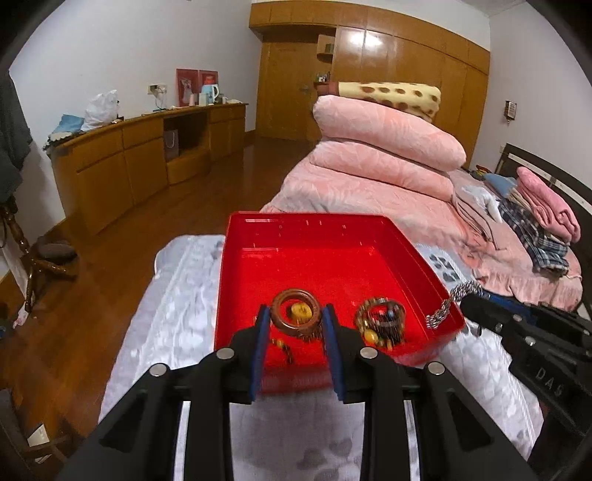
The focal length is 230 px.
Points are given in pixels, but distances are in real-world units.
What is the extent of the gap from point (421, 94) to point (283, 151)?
2.320 metres

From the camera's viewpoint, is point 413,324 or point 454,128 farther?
point 454,128

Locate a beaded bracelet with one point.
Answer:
(381, 322)

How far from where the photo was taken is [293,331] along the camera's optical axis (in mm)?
116

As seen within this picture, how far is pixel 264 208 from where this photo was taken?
809 millimetres

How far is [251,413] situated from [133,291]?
3.155 ft

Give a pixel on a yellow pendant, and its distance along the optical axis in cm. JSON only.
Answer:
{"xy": [299, 311], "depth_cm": 25.7}

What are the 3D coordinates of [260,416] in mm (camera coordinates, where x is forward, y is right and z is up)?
(165, -32, -149)

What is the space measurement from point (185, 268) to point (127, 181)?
52.73 inches

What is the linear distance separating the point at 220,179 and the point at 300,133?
2198 millimetres

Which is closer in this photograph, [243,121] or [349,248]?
[349,248]

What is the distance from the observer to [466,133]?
2.266m

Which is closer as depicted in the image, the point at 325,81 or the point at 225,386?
the point at 225,386

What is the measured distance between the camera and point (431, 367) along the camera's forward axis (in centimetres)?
6.1

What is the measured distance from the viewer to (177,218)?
1279 millimetres

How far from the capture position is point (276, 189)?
68.61 inches

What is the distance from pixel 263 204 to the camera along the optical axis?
4.983ft

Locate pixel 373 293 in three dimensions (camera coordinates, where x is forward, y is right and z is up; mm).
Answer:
(306, 110, -60)

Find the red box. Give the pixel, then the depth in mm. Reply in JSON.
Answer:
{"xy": [426, 272], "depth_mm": 262}

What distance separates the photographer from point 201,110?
155.8 centimetres

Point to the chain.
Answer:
[449,301]
